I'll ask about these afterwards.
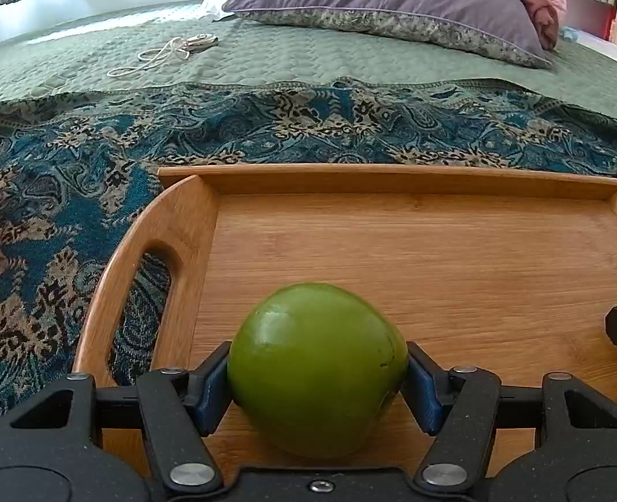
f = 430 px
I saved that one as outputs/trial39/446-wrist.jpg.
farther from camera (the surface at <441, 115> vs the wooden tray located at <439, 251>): the surface at <441, 115>
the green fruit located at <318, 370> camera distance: 11 cm
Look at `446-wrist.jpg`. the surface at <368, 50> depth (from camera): 66 cm
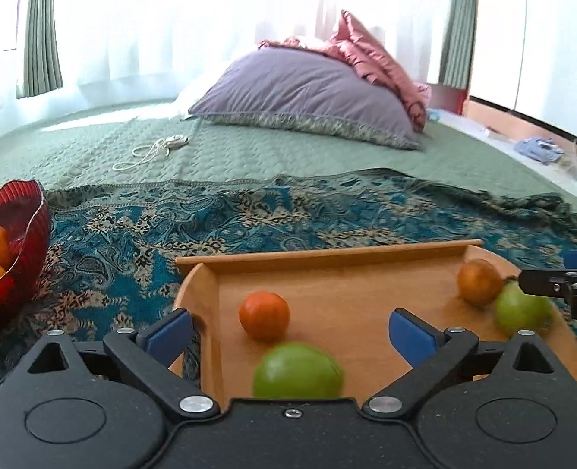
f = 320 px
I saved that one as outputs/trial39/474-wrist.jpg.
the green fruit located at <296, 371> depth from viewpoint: 17 cm
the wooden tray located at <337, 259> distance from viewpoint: 33 cm
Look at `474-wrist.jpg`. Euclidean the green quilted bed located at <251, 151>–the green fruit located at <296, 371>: 60 cm
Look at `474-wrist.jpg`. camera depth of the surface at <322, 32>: 132 cm
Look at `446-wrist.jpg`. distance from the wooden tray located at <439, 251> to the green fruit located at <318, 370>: 14 cm
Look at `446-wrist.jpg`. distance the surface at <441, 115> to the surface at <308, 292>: 35 cm
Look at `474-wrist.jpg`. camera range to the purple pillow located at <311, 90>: 84 cm
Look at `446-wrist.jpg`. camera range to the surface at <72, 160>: 33 cm
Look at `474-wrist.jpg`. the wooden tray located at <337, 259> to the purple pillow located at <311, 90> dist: 66 cm
